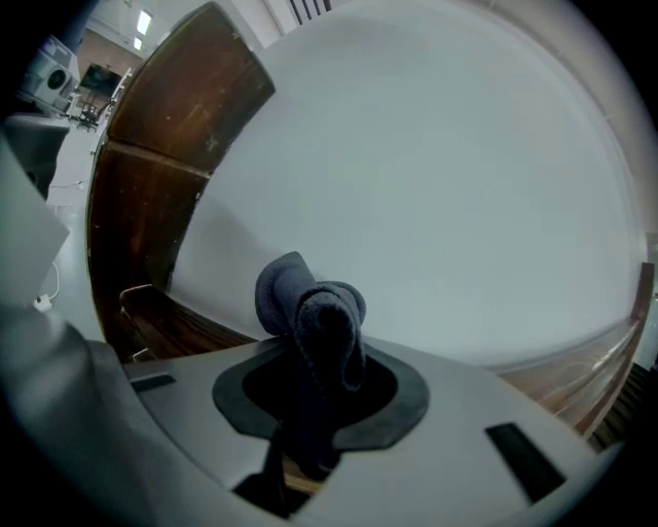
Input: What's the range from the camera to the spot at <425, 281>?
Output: ~12.4 cm
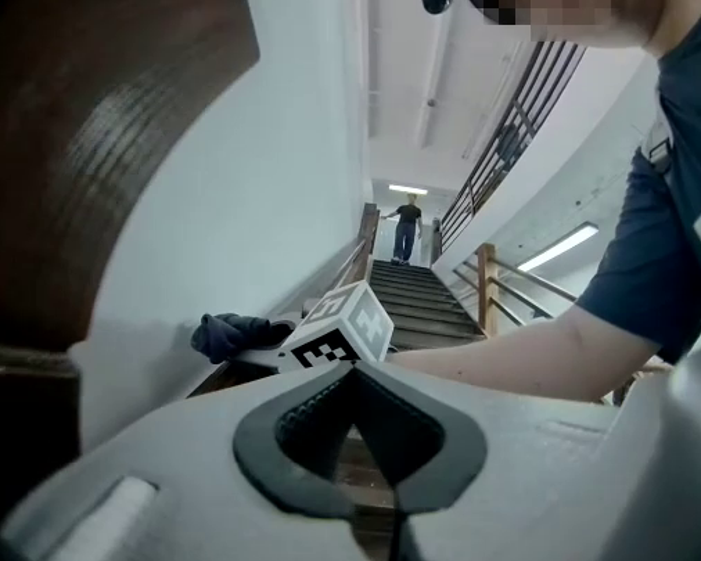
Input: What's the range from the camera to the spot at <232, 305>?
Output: ~32.7 cm
